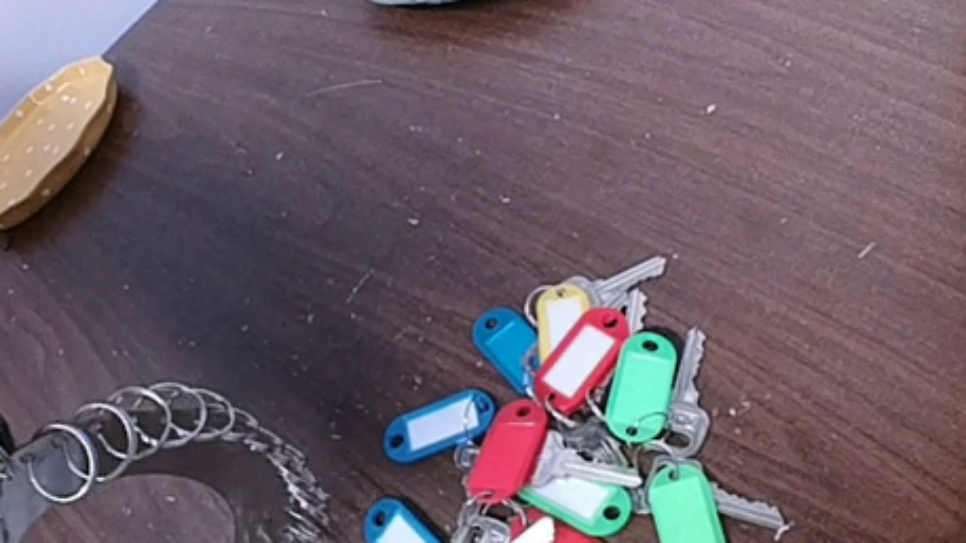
Query: To grasp the blue tag at [506, 336], what opening width is needed? Tell me briefly.
Result: Around 2.2 cm across.
Query: Could you tell me how far apart the yellow plate at [34, 151] and the blue tag at [506, 336] really are? Tell me briefly.
Result: About 50.0 cm, straight-line.
